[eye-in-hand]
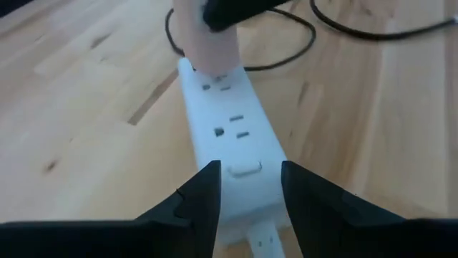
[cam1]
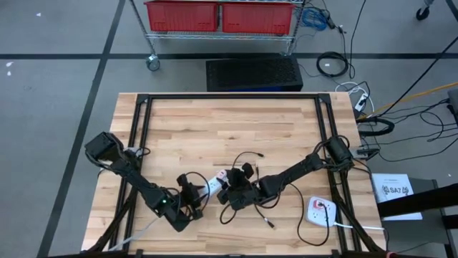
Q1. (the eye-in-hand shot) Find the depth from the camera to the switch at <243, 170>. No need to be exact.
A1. 4 inches

